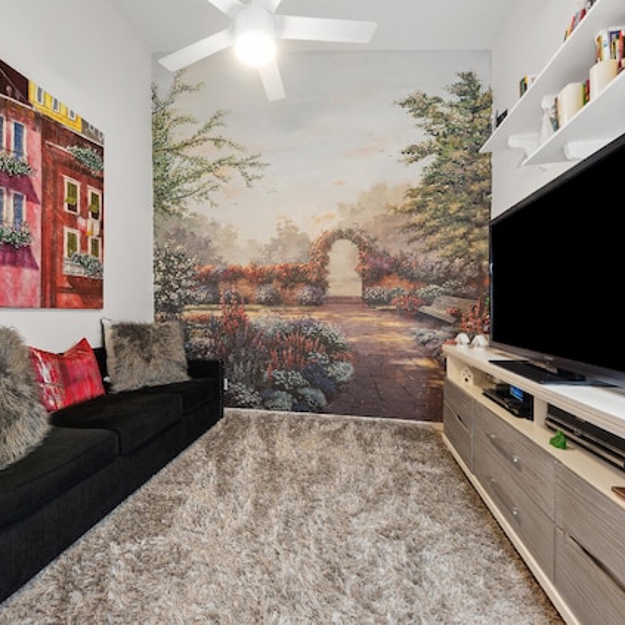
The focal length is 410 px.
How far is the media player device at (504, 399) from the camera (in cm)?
186.4
